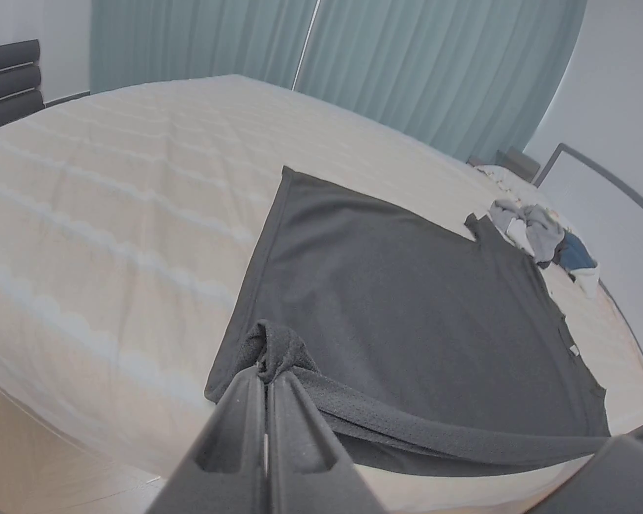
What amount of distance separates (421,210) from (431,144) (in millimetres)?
1448

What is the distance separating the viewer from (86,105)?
326 millimetres

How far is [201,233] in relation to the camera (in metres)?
0.221

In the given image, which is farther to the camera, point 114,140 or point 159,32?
point 159,32

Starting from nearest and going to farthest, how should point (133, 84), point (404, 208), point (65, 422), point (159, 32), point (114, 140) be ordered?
point (65, 422) → point (114, 140) → point (404, 208) → point (159, 32) → point (133, 84)

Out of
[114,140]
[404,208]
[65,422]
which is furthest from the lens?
[404,208]

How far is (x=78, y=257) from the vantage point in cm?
14.3

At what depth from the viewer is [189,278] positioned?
0.182 metres

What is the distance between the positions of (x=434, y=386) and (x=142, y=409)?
0.214 meters

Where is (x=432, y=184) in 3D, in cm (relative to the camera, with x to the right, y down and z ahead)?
(30.6, -19.0, 67.5)

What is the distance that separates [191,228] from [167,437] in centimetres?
17.8

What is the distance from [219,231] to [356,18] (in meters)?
1.649

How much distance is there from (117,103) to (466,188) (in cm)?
105.2

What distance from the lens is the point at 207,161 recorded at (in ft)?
1.055

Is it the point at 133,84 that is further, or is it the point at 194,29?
the point at 133,84

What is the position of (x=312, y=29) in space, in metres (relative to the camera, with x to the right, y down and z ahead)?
(0.015, -1.322, 1.181)

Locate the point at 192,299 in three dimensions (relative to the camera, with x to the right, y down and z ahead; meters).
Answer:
(-0.094, 0.033, 0.172)

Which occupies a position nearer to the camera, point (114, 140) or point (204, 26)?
point (114, 140)

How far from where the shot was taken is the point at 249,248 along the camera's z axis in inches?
9.20

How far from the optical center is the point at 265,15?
1115 millimetres

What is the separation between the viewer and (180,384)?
13.2cm

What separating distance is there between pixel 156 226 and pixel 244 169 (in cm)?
17.8

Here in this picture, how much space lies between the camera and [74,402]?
11.1cm
